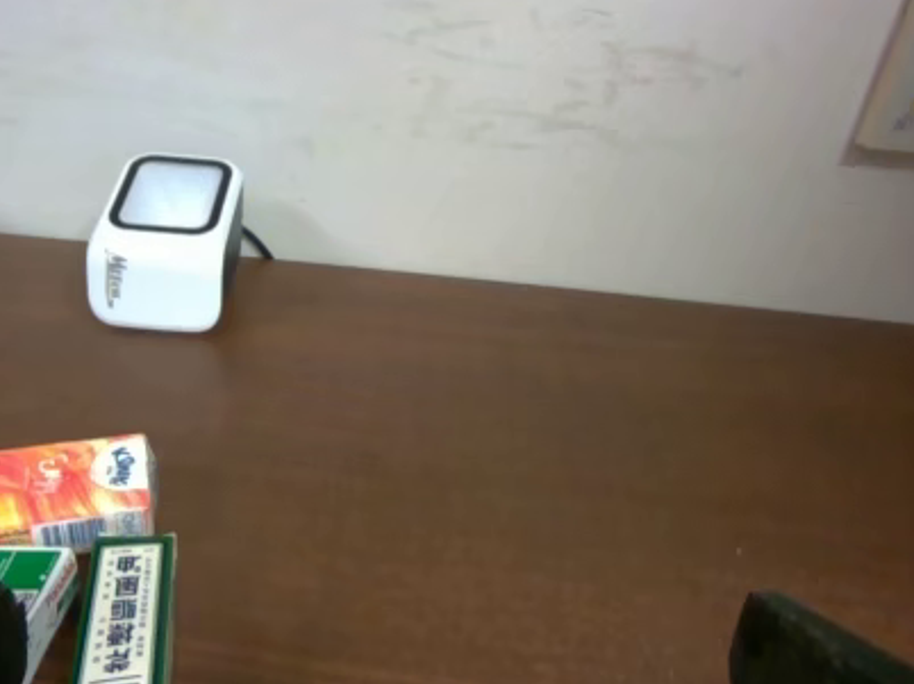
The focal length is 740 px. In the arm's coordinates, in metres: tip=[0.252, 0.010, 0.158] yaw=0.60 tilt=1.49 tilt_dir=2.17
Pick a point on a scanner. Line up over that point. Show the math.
Scanner: pixel (164, 244)
Going straight down, the gripper lands: below the picture
Gap right in the picture ≈ -0.133 m
Gap up in the picture ≈ 0.389 m
Picture right, in the arm's axes = (cos(yaw), sin(yaw)) = (cos(0.60), sin(0.60)) = (0.825, 0.565)
Picture up, in the arm's axes = (-sin(yaw), cos(yaw)) = (-0.565, 0.825)
Move = gap right × picture right + gap up × picture up = -0.133 × (0.825, 0.565) + 0.389 × (-0.565, 0.825) = (-0.330, 0.246) m
Target = tip + move = (0.252, 0.010) + (-0.330, 0.246) = (-0.078, 0.256) m
Length of the move = √((-0.330)² + 0.246²) = 0.412 m
Lined up before the move (within 0.02 m)? 0.412 ≥ 0.02, so no
